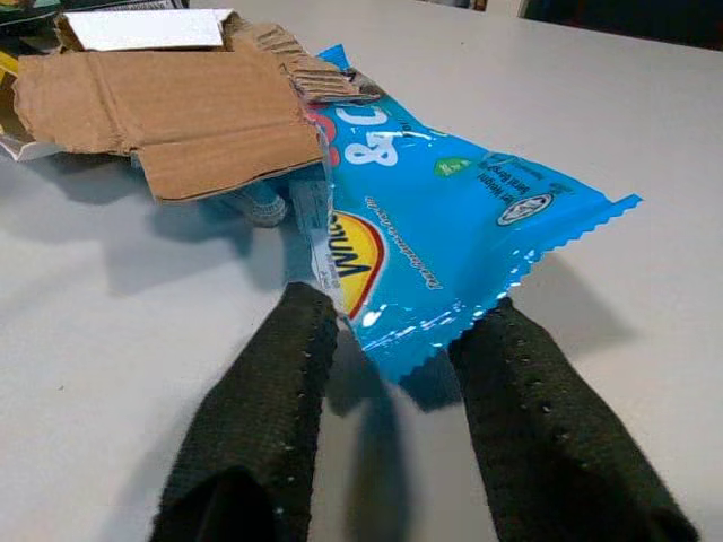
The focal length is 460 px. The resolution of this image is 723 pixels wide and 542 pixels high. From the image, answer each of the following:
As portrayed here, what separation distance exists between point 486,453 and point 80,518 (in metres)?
0.070

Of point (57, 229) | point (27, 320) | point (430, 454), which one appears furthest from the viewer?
point (57, 229)

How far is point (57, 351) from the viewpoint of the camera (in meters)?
0.104

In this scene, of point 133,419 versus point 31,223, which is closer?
point 133,419

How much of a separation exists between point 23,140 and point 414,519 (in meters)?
0.152

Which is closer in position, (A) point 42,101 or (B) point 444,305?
(B) point 444,305

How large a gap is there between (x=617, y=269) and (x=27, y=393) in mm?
156

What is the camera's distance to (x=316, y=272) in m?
0.127

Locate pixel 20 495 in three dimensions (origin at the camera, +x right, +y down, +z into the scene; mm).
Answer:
(-60, 40, 80)

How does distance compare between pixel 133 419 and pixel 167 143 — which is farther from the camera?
pixel 167 143

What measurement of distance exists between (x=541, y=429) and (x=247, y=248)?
0.316 feet

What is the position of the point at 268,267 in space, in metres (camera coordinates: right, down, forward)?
(-0.026, 0.000, 0.127)

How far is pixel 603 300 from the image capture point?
125 millimetres

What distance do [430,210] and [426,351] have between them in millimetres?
47

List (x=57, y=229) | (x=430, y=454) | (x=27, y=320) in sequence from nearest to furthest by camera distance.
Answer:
(x=430, y=454) → (x=27, y=320) → (x=57, y=229)

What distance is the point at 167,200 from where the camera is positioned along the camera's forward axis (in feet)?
0.359

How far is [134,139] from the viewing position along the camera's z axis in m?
0.118

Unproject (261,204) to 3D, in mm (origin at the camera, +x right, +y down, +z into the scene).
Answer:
(-30, -19, 137)

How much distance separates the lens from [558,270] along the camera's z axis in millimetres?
132

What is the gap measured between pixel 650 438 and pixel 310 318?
0.073 meters

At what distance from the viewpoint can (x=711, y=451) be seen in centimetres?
9.2

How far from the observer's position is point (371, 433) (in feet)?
0.300

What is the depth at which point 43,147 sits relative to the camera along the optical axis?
14.2 cm
